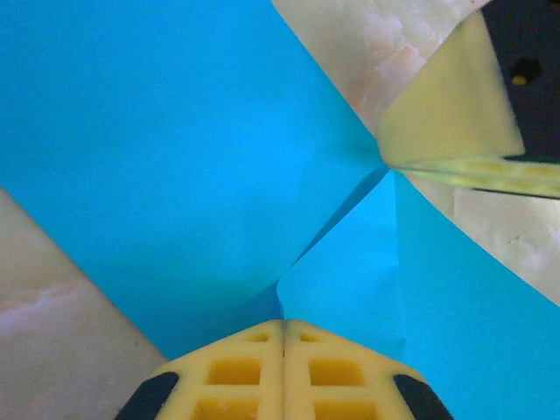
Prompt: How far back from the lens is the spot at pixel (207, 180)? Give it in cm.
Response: 10 centimeters

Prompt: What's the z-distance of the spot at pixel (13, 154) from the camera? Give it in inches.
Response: 3 inches

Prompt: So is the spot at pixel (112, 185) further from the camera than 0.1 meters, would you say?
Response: No

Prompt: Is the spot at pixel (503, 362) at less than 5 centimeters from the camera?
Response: No

